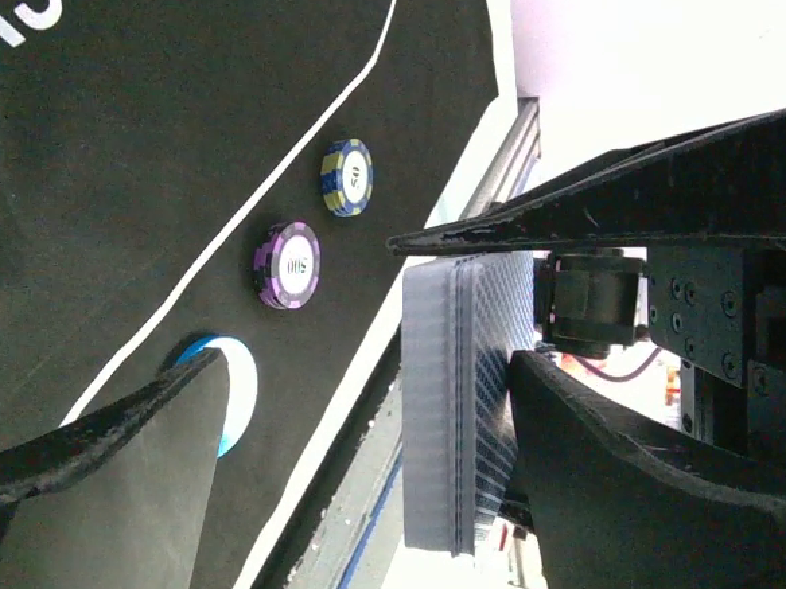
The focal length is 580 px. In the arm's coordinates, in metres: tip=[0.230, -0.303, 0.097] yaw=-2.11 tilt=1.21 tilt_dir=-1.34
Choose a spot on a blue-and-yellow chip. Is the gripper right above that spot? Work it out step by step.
Blue-and-yellow chip: at (347, 179)
Where the gripper would land: (365, 359)
Offset right in the picture ≈ 0.141 m, after correcting for the viewing angle (in raw pixels, the point is left of the landing spot)
Offset up in the picture ≈ 0.049 m
Picture right, in the arm's axes = (cos(yaw), sin(yaw)) = (cos(-2.11), sin(-2.11)) = (-0.513, -0.858)
Picture up, in the arm's axes = (-sin(yaw), cos(yaw)) = (0.858, -0.513)
Move = offset right · picture right + offset up · picture up = 0.141 · (-0.513, -0.858) + 0.049 · (0.858, -0.513) = (-0.030, -0.146) m
New position = tip + move = (0.230, -0.303) + (-0.030, -0.146) = (0.200, -0.449) m
Length of the move = √((-0.030)² + (-0.146)²) = 0.149 m
Lined up (within 0.02 m)? 0.149 ≥ 0.02, so no
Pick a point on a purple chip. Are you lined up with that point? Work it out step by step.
Purple chip: at (287, 266)
Where the gripper would land: (365, 359)
Offset right in the picture ≈ 0.085 m, after correcting for the viewing angle (in raw pixels, the point is left of the landing spot)
Offset up in the picture ≈ 0.010 m
Picture right, in the arm's axes = (cos(yaw), sin(yaw)) = (cos(-2.11), sin(-2.11)) = (-0.513, -0.858)
Picture up, in the arm's axes = (-sin(yaw), cos(yaw)) = (0.858, -0.513)
Move = offset right · picture right + offset up · picture up = 0.085 · (-0.513, -0.858) + 0.010 · (0.858, -0.513) = (-0.035, -0.078) m
New position = tip + move = (0.230, -0.303) + (-0.035, -0.078) = (0.195, -0.381) m
Length of the move = √((-0.035)² + (-0.078)²) = 0.085 m
Lined up (within 0.02 m)? 0.085 ≥ 0.02, so no
